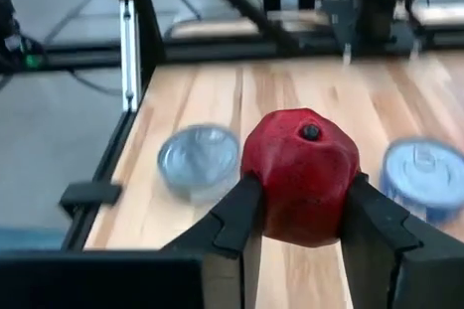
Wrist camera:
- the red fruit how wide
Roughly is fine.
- 3 centimetres.
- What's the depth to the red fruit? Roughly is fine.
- 9 centimetres.
